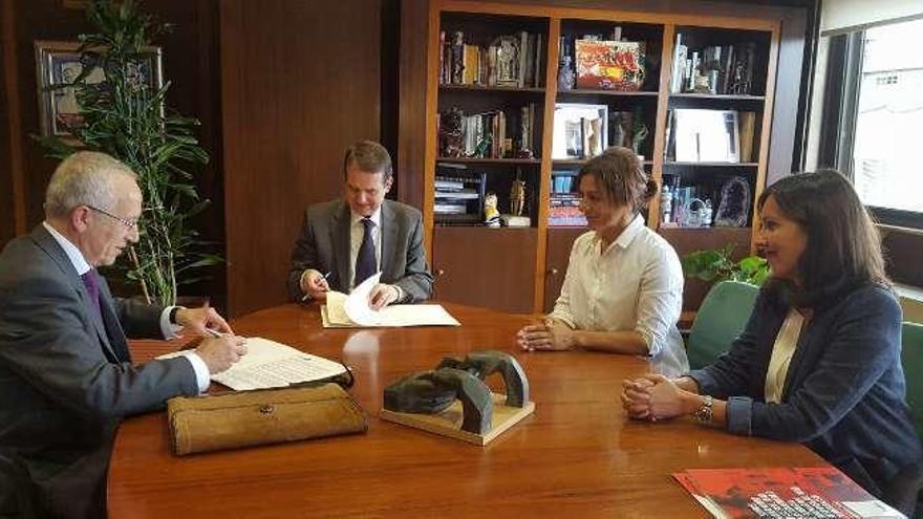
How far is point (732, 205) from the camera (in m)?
4.074
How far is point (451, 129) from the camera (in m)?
3.713
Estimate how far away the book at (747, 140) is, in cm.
403.1
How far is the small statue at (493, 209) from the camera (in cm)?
379.9
